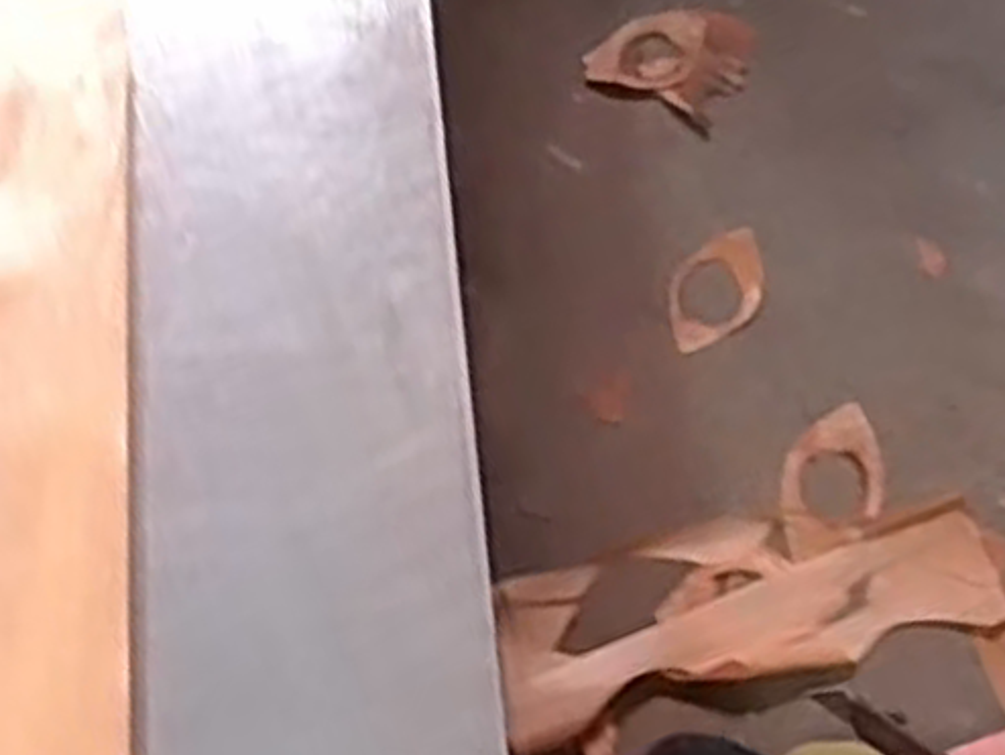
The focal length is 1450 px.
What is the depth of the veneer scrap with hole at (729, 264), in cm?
161.5
